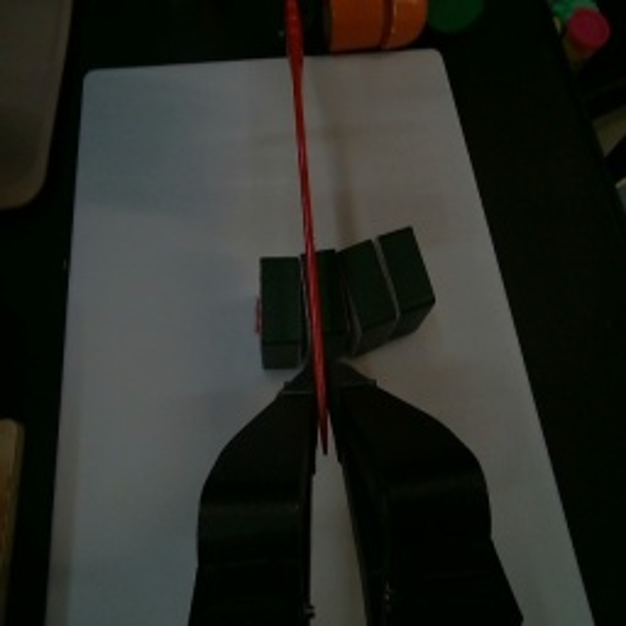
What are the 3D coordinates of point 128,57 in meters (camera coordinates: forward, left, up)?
(0.271, 0.135, 0.144)

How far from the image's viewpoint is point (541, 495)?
0.668 feet

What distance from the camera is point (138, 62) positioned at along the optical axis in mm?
270

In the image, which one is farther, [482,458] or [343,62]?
[343,62]

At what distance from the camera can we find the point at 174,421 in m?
0.20

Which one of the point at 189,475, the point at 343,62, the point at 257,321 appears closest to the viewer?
the point at 189,475

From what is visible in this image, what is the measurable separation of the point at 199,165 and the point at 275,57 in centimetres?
9.1

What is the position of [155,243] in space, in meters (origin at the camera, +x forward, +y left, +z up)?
(0.231, 0.097, 0.036)

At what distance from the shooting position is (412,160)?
0.862 ft

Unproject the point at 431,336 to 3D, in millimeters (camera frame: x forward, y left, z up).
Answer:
(226, -71, -7)

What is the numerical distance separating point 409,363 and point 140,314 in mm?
158

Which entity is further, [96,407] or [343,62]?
[343,62]

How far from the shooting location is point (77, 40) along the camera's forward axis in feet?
0.89

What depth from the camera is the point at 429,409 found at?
0.699 ft

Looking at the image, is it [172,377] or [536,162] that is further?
[536,162]

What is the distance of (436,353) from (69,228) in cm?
23.0

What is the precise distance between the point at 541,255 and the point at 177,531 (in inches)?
9.98

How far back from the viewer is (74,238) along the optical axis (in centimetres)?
22.8

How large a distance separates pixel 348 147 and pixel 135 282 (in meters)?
0.15

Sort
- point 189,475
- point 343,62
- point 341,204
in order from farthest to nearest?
point 343,62, point 341,204, point 189,475

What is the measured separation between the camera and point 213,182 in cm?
24.6

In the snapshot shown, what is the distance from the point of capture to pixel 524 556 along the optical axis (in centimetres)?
19.4

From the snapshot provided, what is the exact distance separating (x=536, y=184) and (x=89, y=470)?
0.31m
